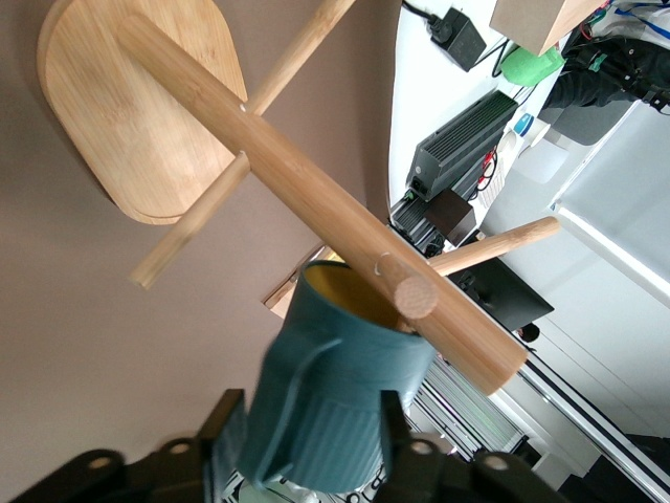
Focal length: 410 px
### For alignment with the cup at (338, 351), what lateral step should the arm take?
Estimate: 10 mm right.

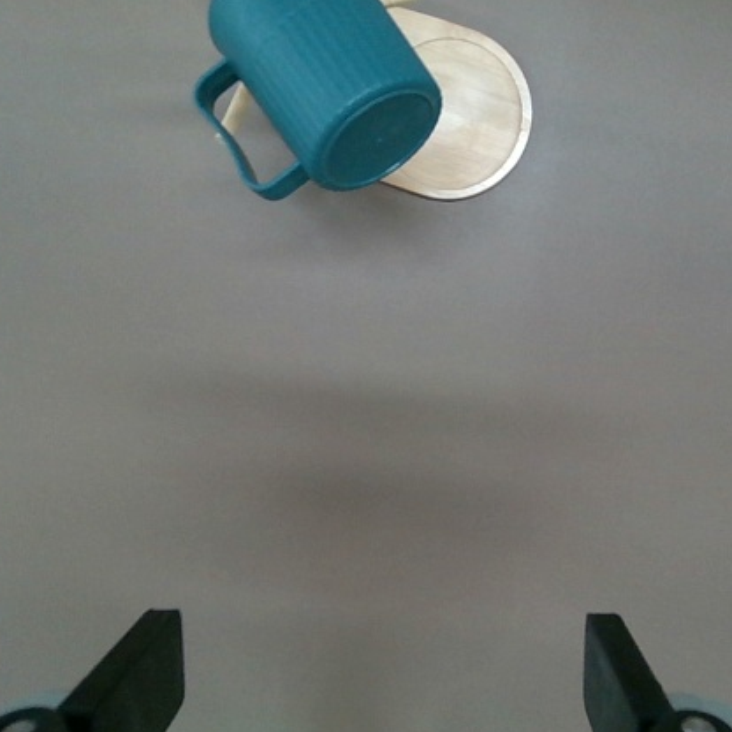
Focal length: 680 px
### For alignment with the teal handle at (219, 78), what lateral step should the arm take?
Estimate: 99 mm left.

